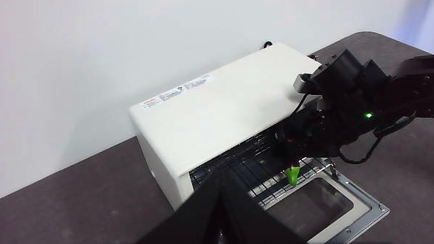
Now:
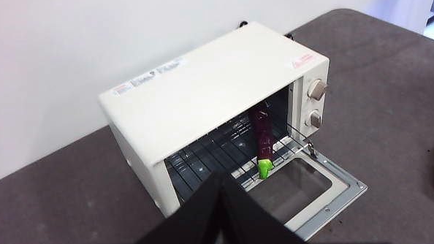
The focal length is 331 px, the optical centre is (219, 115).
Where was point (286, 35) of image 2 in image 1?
[309, 56]
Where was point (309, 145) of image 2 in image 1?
[331, 165]
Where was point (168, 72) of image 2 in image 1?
[195, 89]
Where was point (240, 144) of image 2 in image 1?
[262, 161]
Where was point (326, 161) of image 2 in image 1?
[348, 182]
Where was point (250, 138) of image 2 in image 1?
[272, 155]
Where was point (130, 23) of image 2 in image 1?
[160, 41]
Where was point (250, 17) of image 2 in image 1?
[274, 38]
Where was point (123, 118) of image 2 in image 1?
[151, 131]
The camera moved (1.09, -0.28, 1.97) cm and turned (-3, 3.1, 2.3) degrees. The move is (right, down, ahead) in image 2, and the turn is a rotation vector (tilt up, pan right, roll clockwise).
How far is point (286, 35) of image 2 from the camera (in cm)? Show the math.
In image 1: (309, 56)
Lens distortion: small
Without the rotation = (309, 56) rotated by (3, -3.1, -2.3) degrees = (288, 36)
Parallax in x = 288 - 286 = 2 px, too small to triangulate
Depth by eye: about 104.6 cm
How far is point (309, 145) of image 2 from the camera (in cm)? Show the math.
In image 1: (331, 165)
Lens distortion: small
Without the rotation = (331, 165) rotated by (3, -3.1, -2.3) degrees = (312, 143)
Parallax in x = 312 - 309 = 3 px, too small to triangulate
Depth by eye: about 64.0 cm
